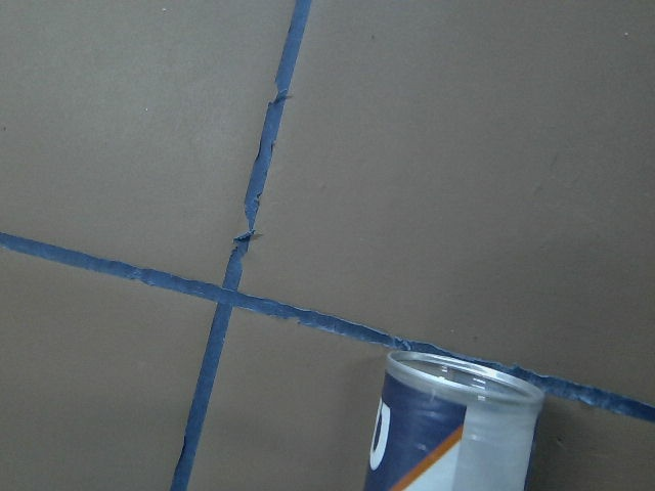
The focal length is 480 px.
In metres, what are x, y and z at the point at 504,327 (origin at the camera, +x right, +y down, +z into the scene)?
(0.099, 0.045, 0.268)

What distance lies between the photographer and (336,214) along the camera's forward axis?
0.288 meters

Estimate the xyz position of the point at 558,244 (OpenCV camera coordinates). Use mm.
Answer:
(130, -2, 268)

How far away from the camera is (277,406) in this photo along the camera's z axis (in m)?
0.284

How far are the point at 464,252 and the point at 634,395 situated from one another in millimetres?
117

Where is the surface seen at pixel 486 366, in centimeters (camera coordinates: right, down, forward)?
(8.9, 6.7, 26.8)

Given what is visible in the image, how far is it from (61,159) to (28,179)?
0.028 m

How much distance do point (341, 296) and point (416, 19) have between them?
0.176 m

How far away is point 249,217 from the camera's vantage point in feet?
0.973

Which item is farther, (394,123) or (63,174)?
(63,174)

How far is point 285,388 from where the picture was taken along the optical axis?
28.4cm

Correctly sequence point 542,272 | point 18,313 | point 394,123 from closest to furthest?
point 542,272, point 394,123, point 18,313

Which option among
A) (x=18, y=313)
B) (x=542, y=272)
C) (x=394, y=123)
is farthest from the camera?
(x=18, y=313)

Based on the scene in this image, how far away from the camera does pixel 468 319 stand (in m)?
0.272

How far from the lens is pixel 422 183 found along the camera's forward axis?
0.926 ft

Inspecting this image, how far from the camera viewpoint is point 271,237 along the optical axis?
293mm

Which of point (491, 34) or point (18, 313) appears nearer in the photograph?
point (491, 34)

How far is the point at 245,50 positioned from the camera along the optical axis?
30.7 cm

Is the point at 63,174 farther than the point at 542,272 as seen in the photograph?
Yes

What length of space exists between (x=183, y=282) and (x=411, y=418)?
0.162 metres

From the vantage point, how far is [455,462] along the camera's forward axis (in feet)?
0.701

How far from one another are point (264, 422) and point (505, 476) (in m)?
0.136

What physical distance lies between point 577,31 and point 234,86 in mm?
209
